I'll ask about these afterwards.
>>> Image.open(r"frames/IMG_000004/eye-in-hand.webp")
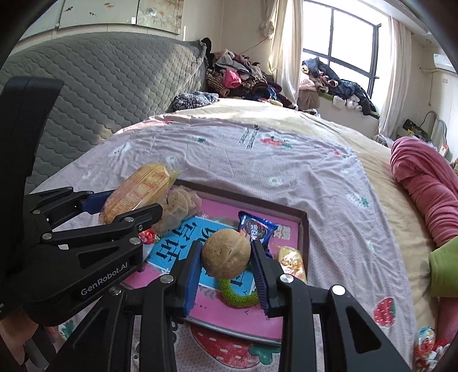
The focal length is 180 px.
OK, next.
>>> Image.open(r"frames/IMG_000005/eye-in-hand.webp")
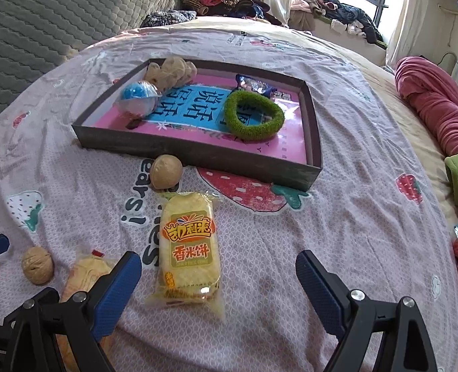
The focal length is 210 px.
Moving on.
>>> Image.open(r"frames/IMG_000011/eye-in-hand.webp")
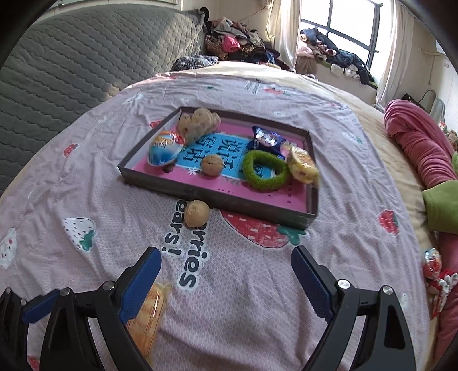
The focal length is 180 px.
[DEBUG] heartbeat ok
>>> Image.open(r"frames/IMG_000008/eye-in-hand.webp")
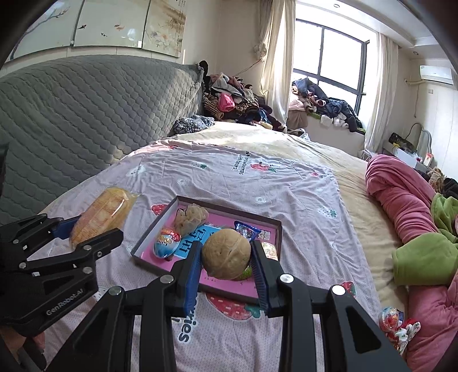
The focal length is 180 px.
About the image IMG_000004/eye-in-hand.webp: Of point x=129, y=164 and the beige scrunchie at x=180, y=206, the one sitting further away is point x=129, y=164.
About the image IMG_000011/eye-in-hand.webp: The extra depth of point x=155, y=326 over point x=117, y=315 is six centimetres.
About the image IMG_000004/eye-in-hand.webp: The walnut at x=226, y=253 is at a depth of ten centimetres.
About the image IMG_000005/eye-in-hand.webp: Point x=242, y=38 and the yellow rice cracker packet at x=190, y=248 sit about seventy-one centimetres from each other.
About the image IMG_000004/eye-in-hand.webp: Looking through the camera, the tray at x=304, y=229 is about twenty-eight centimetres away.
